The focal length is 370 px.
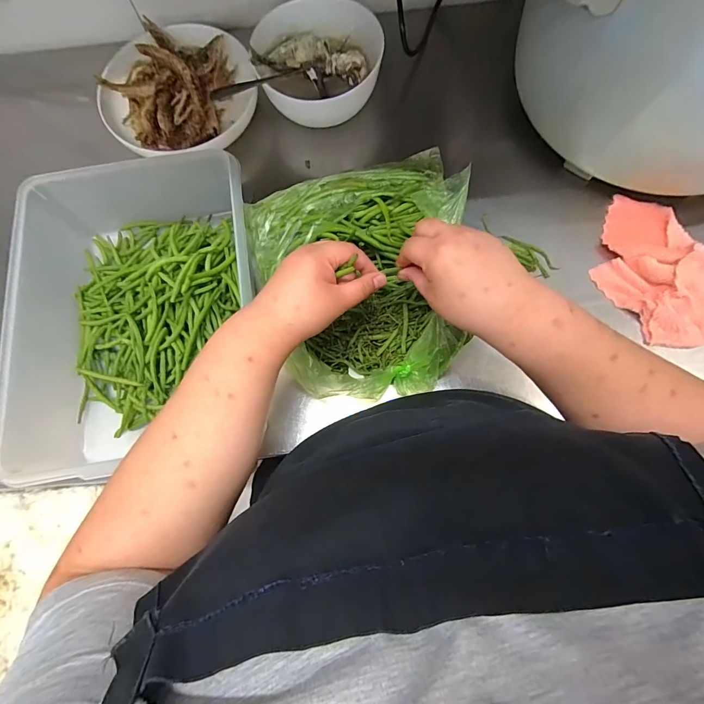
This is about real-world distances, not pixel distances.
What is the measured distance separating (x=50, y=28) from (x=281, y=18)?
0.398 meters

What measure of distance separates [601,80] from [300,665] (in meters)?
0.612

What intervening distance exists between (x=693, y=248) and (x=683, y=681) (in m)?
0.521

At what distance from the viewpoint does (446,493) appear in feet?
0.661

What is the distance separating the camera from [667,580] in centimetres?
13.9

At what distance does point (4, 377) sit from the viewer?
0.382m

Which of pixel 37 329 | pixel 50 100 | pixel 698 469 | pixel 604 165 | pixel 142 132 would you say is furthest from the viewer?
pixel 50 100

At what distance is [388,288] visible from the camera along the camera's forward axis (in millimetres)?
453

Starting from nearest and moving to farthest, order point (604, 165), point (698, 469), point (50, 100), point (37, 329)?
point (698, 469) → point (37, 329) → point (604, 165) → point (50, 100)

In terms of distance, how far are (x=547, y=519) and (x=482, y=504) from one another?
1.17 inches

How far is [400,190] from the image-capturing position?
420mm

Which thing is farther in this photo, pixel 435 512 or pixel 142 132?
pixel 142 132

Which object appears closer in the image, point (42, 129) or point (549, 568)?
point (549, 568)

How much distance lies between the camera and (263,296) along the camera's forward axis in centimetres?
32.1

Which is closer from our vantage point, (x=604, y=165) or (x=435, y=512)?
(x=435, y=512)

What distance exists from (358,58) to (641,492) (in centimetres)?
60.0

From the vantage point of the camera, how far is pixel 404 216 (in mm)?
423

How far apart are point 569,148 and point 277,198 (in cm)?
40.2

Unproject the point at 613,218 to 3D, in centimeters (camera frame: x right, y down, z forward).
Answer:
(35.5, -18.1, 50.2)

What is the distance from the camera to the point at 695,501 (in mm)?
160

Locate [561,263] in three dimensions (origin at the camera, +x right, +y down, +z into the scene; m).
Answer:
(0.290, -0.123, 0.512)

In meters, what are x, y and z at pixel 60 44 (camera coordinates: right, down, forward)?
(-0.485, -0.513, 0.617)

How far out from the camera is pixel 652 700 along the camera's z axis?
0.114 meters
